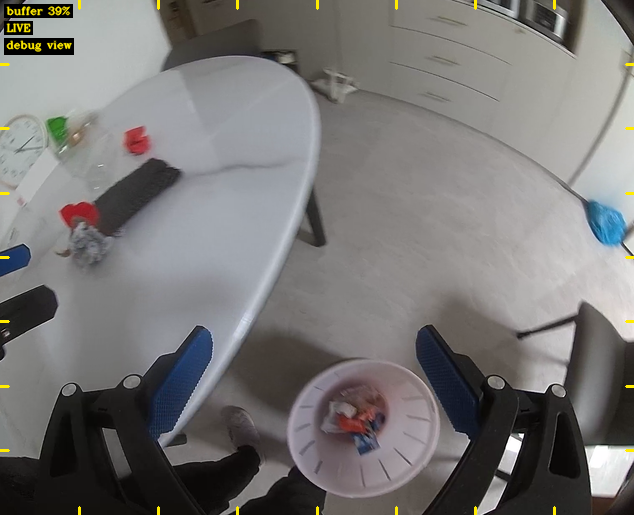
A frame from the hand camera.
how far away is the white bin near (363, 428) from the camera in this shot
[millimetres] 487 millimetres
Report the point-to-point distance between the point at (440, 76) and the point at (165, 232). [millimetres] 1788 millimetres
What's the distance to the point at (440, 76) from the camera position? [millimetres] 1217 millimetres
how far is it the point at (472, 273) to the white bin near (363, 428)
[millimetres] 823 millimetres
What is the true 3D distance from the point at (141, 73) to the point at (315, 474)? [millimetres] 1351 millimetres
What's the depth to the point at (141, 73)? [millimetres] 650 millimetres
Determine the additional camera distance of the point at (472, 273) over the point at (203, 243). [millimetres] 728 millimetres
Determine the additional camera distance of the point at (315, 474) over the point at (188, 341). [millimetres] 222 millimetres
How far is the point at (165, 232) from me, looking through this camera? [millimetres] 265 millimetres
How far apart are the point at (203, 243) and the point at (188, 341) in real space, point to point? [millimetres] 181 millimetres
